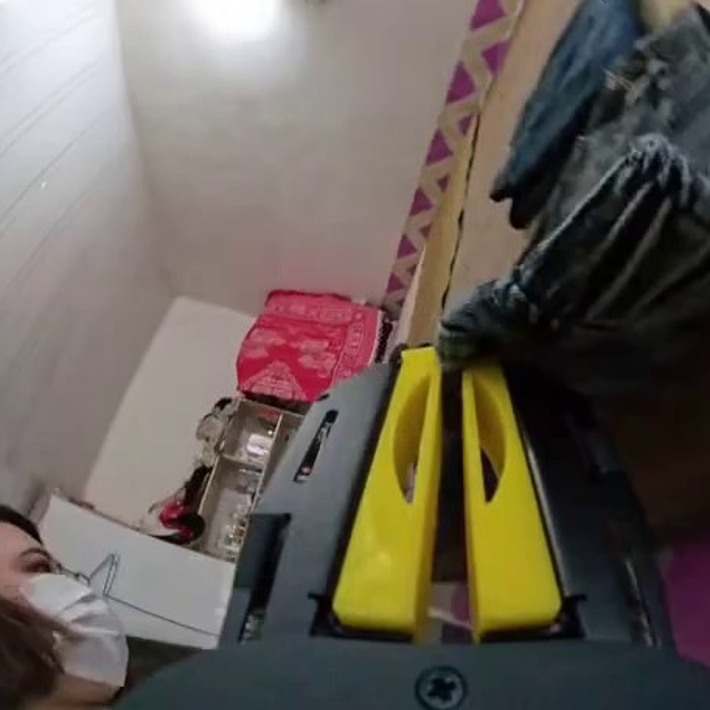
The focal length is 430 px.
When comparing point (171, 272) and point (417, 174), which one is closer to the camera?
point (417, 174)

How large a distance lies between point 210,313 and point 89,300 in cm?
135.6

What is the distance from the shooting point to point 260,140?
253.5cm

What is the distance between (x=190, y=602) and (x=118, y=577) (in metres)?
0.501

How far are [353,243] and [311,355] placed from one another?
37.07 inches

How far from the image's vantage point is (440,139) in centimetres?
221.1

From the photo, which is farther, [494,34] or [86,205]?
[86,205]

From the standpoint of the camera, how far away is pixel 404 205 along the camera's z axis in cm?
269.5

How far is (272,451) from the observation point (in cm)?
340.9

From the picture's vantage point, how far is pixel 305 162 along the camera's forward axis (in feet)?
8.559

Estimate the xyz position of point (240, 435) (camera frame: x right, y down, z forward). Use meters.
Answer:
(-0.954, 0.651, 3.566)

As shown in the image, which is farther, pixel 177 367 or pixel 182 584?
pixel 177 367

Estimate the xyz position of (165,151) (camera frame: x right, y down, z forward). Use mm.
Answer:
(-1349, -1352, 2739)

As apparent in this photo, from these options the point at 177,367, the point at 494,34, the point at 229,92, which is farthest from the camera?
the point at 177,367

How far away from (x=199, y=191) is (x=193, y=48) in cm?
109.4

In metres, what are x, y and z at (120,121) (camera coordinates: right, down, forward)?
(-1.593, -1.462, 2.470)

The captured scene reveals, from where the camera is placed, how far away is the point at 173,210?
10.569 ft

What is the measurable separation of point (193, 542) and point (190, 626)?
60.5 cm

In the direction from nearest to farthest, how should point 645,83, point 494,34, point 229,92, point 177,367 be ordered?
1. point 645,83
2. point 494,34
3. point 229,92
4. point 177,367

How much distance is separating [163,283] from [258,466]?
1.879 m

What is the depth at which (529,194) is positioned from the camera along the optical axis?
583mm

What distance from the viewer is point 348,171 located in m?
2.594

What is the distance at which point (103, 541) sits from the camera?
255.5 cm
